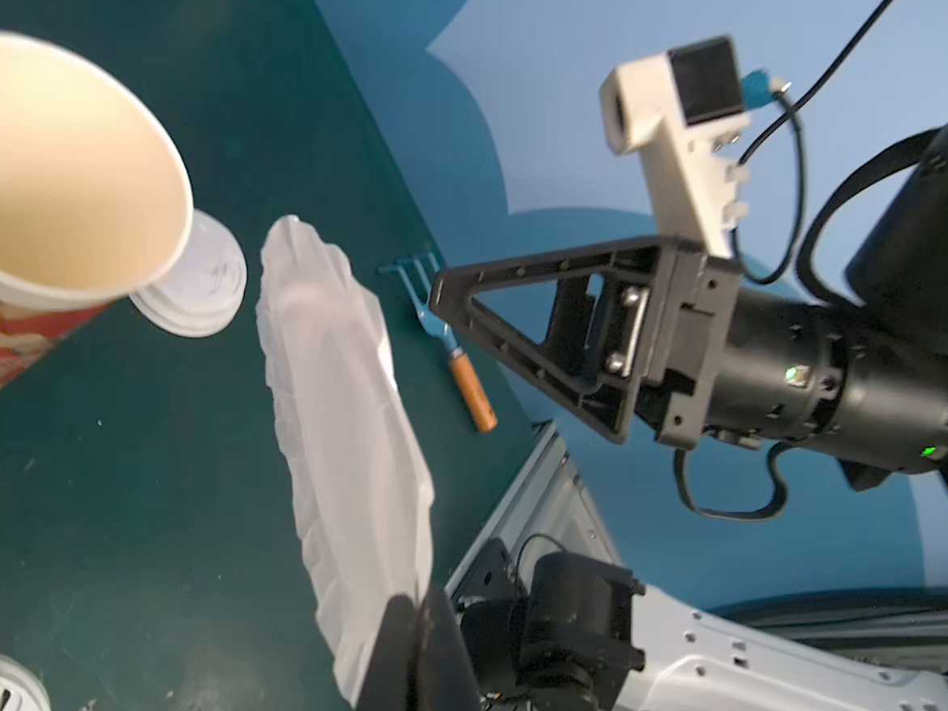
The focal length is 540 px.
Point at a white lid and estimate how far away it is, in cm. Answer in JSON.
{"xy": [192, 301], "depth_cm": 36.0}
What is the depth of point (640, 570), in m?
0.689
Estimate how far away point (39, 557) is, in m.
0.267
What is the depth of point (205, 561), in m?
0.324
